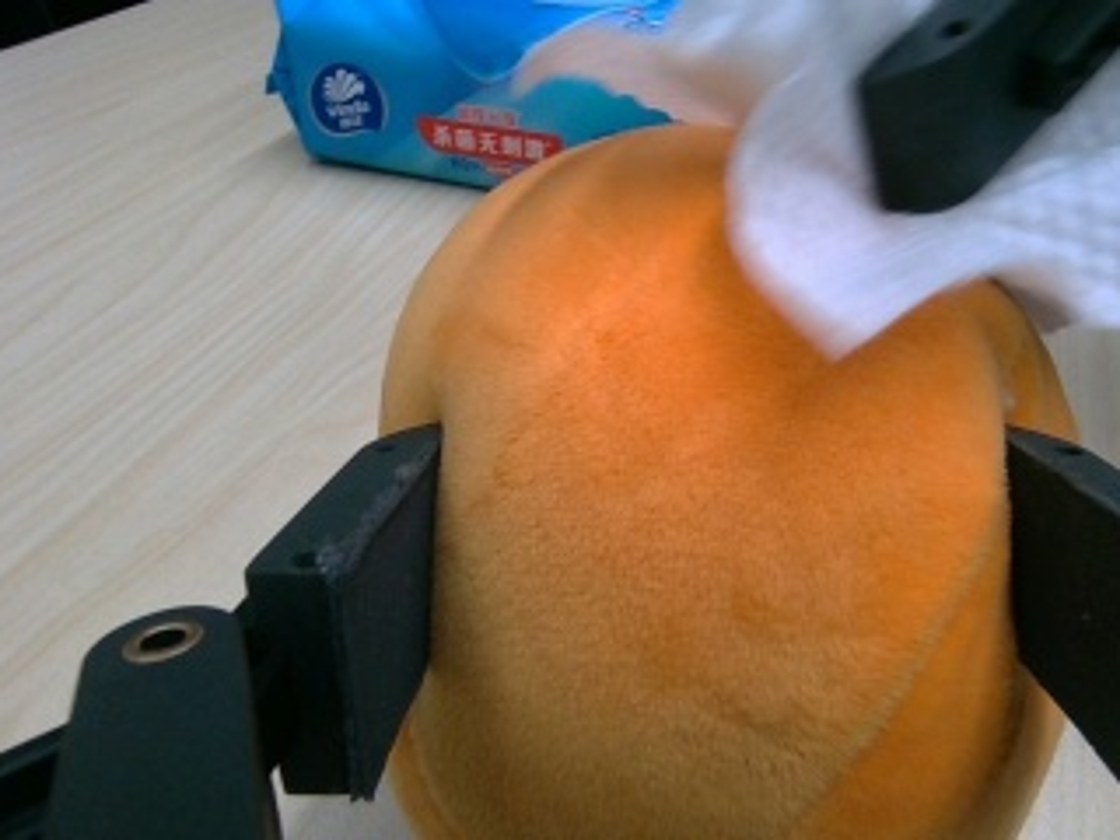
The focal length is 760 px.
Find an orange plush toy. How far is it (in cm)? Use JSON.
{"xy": [726, 670], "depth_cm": 7.2}
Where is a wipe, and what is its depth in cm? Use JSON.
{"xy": [1104, 229], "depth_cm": 9.3}
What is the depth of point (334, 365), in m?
0.239
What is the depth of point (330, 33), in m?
0.292
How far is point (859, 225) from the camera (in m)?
0.095
